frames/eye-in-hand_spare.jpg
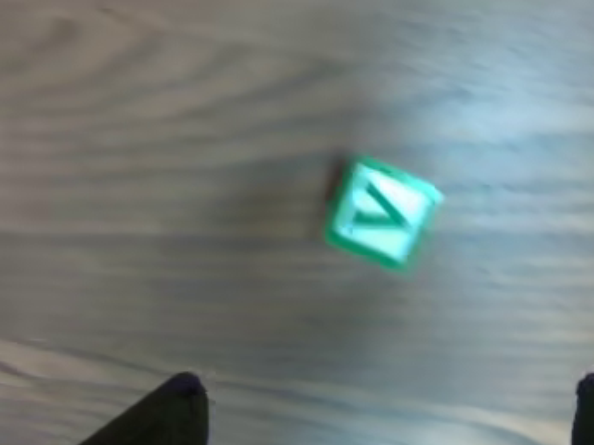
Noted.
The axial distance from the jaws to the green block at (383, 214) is 8.6 cm.
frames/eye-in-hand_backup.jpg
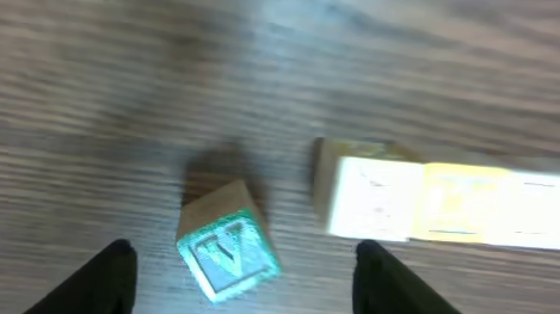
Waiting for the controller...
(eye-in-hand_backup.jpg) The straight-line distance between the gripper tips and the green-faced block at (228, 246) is 3.6 cm.
